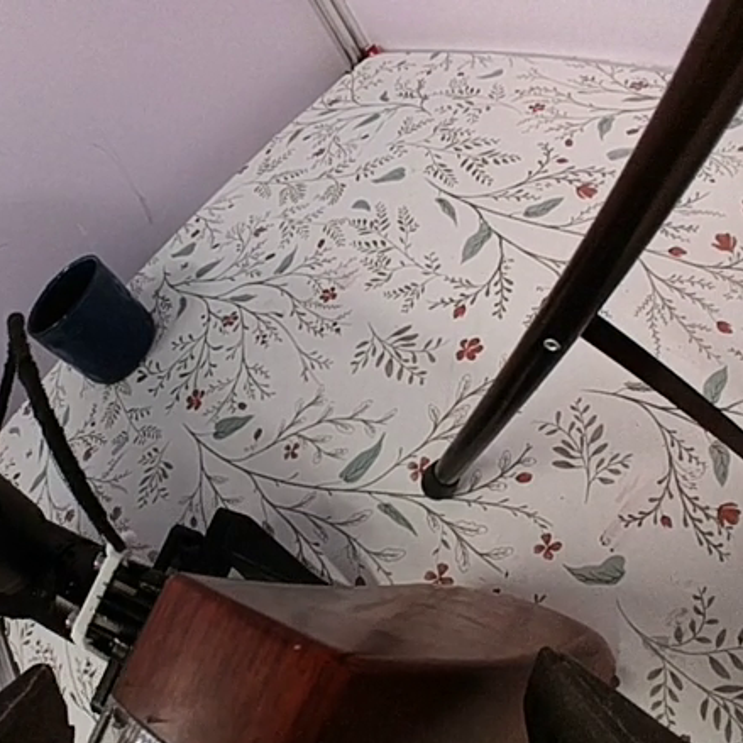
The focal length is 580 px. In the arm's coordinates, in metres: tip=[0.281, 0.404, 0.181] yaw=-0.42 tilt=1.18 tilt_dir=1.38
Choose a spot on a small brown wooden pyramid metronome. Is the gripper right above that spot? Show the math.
Small brown wooden pyramid metronome: at (268, 698)
Spot straight below the gripper: (496, 737)
Offset right in the picture ≈ 0.010 m, after correcting for the viewing angle (in raw pixels, the point is left of the landing spot)
Offset up in the picture ≈ -0.004 m
Picture right, in the arm's axes = (cos(yaw), sin(yaw)) = (cos(-0.42), sin(-0.42)) = (0.913, -0.408)
Picture up, in the arm's axes = (-sin(yaw), cos(yaw)) = (0.408, 0.913)
Move = offset right * picture right + offset up * picture up = 0.010 * (0.913, -0.408) + (-0.004) * (0.408, 0.913) = (0.007, -0.008) m
Target = tip + move = (0.281, 0.404) + (0.007, -0.008) = (0.288, 0.396) m
Length of the move = sqrt(0.007^2 + (-0.008)^2) = 0.011 m
Lined up (within 0.02 m)? 0.011 < 0.02, so yes
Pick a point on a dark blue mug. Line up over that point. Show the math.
Dark blue mug: at (83, 320)
Spot straight below the gripper: (496, 737)
Offset right in the picture ≈ -0.244 m
Offset up in the picture ≈ 0.317 m
Picture right, in the arm's axes = (cos(yaw), sin(yaw)) = (cos(-0.42), sin(-0.42)) = (0.913, -0.408)
Picture up, in the arm's axes = (-sin(yaw), cos(yaw)) = (0.408, 0.913)
Move = offset right * picture right + offset up * picture up = -0.244 * (0.913, -0.408) + 0.317 * (0.408, 0.913) = (-0.093, 0.389) m
Target = tip + move = (0.281, 0.404) + (-0.093, 0.389) = (0.188, 0.793) m
Length of the move = sqrt((-0.093)^2 + 0.389^2) = 0.400 m
Lined up before moving (within 0.02 m)? 0.400 >= 0.02, so no
